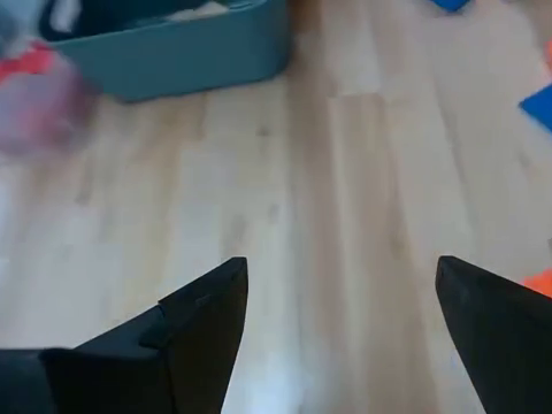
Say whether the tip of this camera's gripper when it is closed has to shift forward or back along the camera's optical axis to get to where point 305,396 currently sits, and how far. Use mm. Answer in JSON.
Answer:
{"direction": "forward", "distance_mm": 109}

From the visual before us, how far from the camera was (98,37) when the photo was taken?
0.285m

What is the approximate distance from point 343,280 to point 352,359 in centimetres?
5.0

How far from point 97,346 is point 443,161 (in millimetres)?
265

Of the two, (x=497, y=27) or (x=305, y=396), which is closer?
(x=305, y=396)

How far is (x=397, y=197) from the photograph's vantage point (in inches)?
10.37

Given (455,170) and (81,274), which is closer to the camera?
(455,170)

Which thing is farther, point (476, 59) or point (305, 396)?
point (476, 59)

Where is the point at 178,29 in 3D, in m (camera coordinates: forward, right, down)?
(0.278, -0.070, -0.130)

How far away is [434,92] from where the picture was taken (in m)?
0.299

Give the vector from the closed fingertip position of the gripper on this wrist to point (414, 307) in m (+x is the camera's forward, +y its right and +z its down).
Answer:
(0.118, 0.068, 0.043)

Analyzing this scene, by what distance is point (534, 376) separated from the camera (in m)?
0.063

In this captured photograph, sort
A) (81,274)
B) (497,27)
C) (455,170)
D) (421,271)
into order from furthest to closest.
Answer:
(497,27) → (81,274) → (455,170) → (421,271)

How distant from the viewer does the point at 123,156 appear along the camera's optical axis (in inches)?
13.20

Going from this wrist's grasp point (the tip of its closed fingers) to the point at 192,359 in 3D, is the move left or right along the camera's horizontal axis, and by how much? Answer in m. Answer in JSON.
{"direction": "left", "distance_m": 0.035}

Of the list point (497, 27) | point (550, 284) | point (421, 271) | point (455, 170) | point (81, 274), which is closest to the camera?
point (550, 284)

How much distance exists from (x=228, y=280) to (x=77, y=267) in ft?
0.811

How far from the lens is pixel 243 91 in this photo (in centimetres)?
34.3

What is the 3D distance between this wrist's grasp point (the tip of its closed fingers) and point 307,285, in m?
0.143

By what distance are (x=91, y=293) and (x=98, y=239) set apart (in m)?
0.043

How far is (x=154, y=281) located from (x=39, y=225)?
0.121m

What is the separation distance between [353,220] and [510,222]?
105 millimetres

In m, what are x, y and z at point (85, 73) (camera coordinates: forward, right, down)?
(0.322, -0.157, -0.111)

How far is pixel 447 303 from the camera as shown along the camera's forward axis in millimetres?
95

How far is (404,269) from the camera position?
0.239 metres

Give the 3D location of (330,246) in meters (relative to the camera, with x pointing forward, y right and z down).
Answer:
(0.257, 0.038, 0.028)

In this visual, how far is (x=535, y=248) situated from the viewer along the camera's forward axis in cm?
22.6
